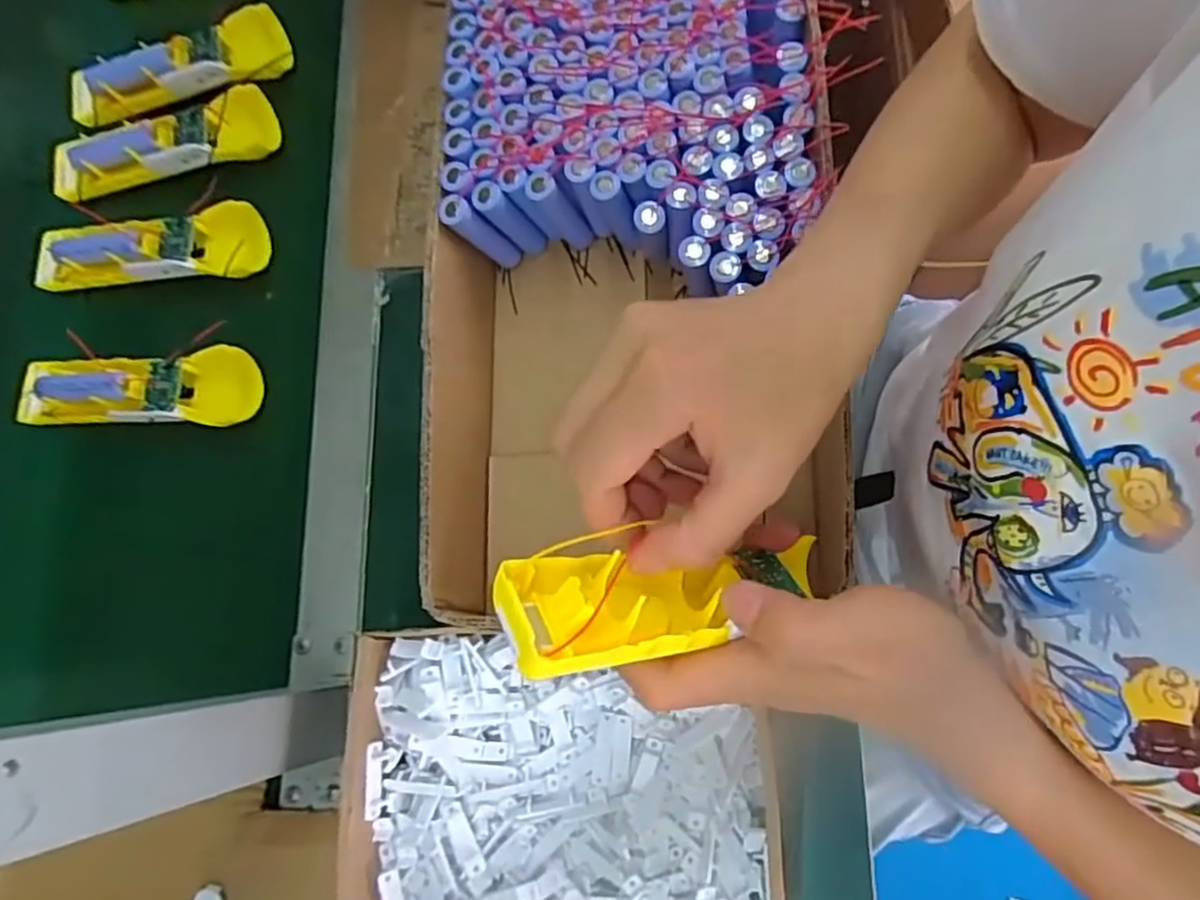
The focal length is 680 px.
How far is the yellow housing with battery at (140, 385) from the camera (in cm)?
44.5
